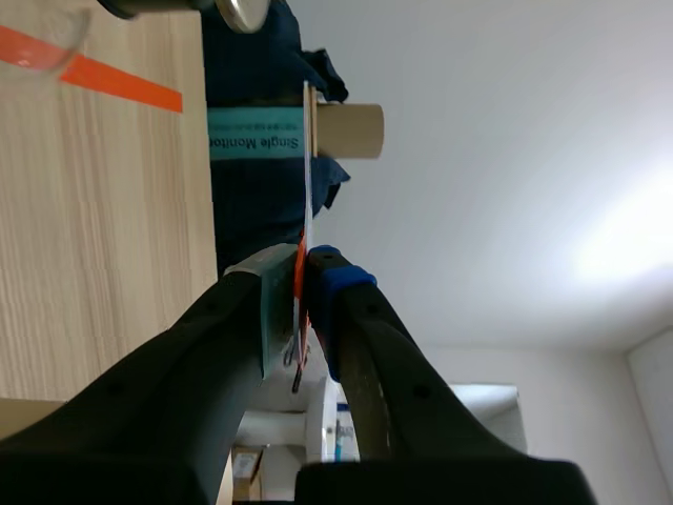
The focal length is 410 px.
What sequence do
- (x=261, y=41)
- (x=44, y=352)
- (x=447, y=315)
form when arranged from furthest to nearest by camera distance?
1. (x=447, y=315)
2. (x=261, y=41)
3. (x=44, y=352)

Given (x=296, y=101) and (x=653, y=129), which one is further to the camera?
(x=653, y=129)

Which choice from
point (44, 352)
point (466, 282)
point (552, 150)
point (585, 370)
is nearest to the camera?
point (44, 352)

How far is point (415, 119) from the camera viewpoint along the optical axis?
1138 mm

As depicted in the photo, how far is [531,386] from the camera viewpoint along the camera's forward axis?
2430 mm

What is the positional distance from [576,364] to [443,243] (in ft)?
4.947

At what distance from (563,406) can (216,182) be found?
254.1 cm

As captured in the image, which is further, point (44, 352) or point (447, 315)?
point (447, 315)

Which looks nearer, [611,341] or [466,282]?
[466,282]

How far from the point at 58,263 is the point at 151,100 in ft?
0.559

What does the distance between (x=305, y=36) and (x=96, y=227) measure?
33.89 inches

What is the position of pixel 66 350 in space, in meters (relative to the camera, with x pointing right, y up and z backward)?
(-0.172, -0.063, -0.253)

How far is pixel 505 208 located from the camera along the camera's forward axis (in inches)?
55.51

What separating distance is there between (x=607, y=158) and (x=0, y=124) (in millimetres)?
1392

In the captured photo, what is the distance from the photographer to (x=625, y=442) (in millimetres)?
2245

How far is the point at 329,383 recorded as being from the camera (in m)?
2.236

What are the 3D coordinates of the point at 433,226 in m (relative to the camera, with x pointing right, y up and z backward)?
(0.337, 0.086, -1.526)

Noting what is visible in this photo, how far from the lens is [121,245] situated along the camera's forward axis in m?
0.309

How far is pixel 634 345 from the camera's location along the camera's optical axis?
234.0 centimetres

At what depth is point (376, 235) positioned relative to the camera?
1.597 metres

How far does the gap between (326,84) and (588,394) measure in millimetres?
2568

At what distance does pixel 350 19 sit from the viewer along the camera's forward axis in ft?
3.093

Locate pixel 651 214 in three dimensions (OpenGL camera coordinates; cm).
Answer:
(104.5, 12.2, -137.3)
